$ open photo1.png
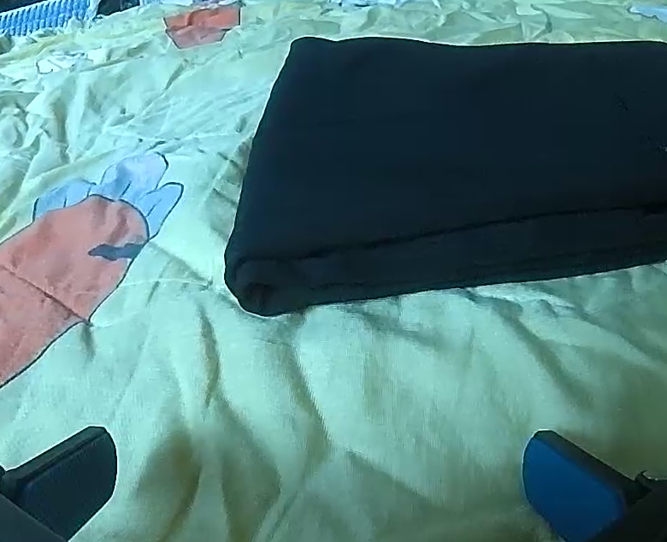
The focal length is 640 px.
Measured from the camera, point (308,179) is 9.2 inches away.
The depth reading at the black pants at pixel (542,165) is 8.6 inches.
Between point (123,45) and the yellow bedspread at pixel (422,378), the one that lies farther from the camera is point (123,45).
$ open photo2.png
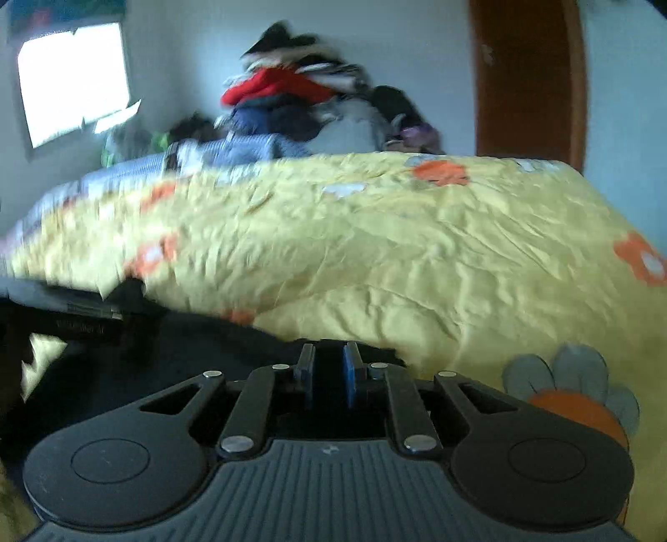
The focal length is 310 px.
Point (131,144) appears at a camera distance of 71.9 inches.
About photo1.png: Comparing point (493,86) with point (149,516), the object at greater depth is point (493,86).
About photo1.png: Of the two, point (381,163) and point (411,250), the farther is point (381,163).
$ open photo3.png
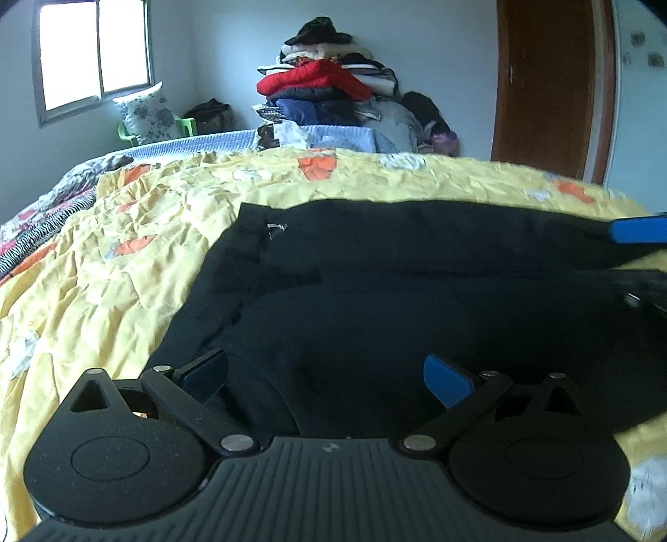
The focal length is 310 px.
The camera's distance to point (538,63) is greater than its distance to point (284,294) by 48.6 inches.
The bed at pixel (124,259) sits 13.7 inches from the camera.
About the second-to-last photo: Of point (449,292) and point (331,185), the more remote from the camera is point (331,185).
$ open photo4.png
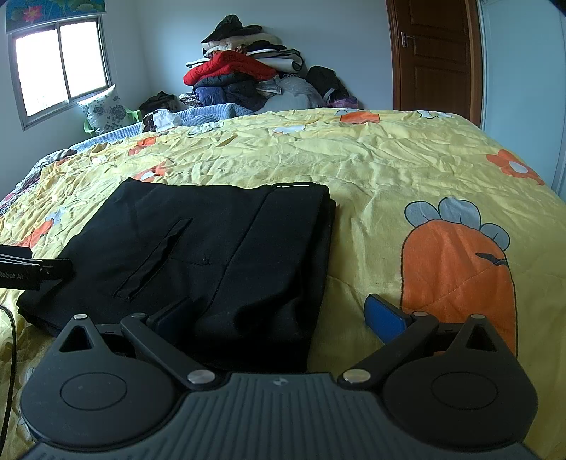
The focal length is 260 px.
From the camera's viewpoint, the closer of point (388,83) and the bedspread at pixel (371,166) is the bedspread at pixel (371,166).
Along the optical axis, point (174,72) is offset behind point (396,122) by 74.5 inches.
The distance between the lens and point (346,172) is 11.4 inches.
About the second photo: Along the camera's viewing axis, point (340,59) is 72.9 inches out.
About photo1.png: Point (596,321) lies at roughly 7.3 inches from the camera.
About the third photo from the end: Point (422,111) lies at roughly 77.0 inches from the camera.
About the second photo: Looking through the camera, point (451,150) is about 80.5 inches away.
